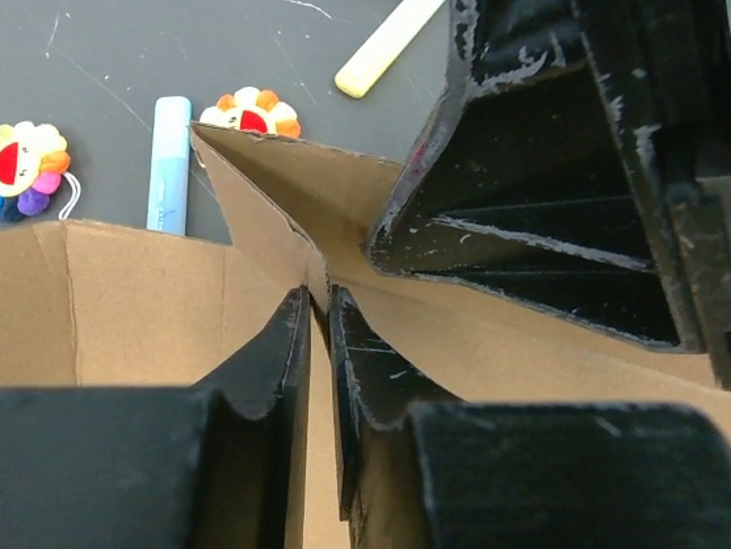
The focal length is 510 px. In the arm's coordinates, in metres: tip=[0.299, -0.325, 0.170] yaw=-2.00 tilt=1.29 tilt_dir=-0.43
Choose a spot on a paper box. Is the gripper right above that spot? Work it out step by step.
Paper box: pixel (76, 302)
Spot straight below the gripper: (321, 300)
Error right in the image ≈ -0.098 m
Error up in the image ≈ 0.014 m
Image right, in the arm's axes = (cos(yaw), sin(yaw)) = (cos(-2.00), sin(-2.00)) = (-0.416, -0.909)
Image up, in the arm's axes = (-sin(yaw), cos(yaw)) = (0.909, -0.416)
Move = error right × image right + error up × image up = -0.098 × (-0.416, -0.909) + 0.014 × (0.909, -0.416) = (0.053, 0.083) m
Goal = tip + move = (0.299, -0.325) + (0.053, 0.083) = (0.352, -0.242) m
Distance to move = √(0.053² + 0.083²) = 0.098 m
Lined up (within 0.02 m)? 0.098 ≥ 0.02, so no
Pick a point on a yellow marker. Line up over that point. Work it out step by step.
Yellow marker: pixel (382, 49)
Spot straight below the gripper: (321, 300)
Error right in the image ≈ 0.039 m
Error up in the image ≈ 0.215 m
Image right, in the arm's axes = (cos(yaw), sin(yaw)) = (cos(-2.00), sin(-2.00)) = (-0.416, -0.909)
Image up, in the arm's axes = (-sin(yaw), cos(yaw)) = (0.909, -0.416)
Move = error right × image right + error up × image up = 0.039 × (-0.416, -0.909) + 0.215 × (0.909, -0.416) = (0.179, -0.125) m
Goal = tip + move = (0.299, -0.325) + (0.179, -0.125) = (0.478, -0.450) m
Distance to move = √(0.179² + (-0.125)²) = 0.218 m
Lined up already (within 0.02 m)? 0.218 ≥ 0.02, so no
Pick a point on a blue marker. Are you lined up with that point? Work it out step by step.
Blue marker: pixel (172, 114)
Spot straight below the gripper: (321, 300)
Error right in the image ≈ -0.100 m
Error up in the image ≈ 0.164 m
Image right, in the arm's axes = (cos(yaw), sin(yaw)) = (cos(-2.00), sin(-2.00)) = (-0.416, -0.909)
Image up, in the arm's axes = (-sin(yaw), cos(yaw)) = (0.909, -0.416)
Move = error right × image right + error up × image up = -0.100 × (-0.416, -0.909) + 0.164 × (0.909, -0.416) = (0.191, 0.023) m
Goal = tip + move = (0.299, -0.325) + (0.191, 0.023) = (0.490, -0.302) m
Distance to move = √(0.191² + 0.023²) = 0.192 m
Lined up (within 0.02 m)? 0.192 ≥ 0.02, so no
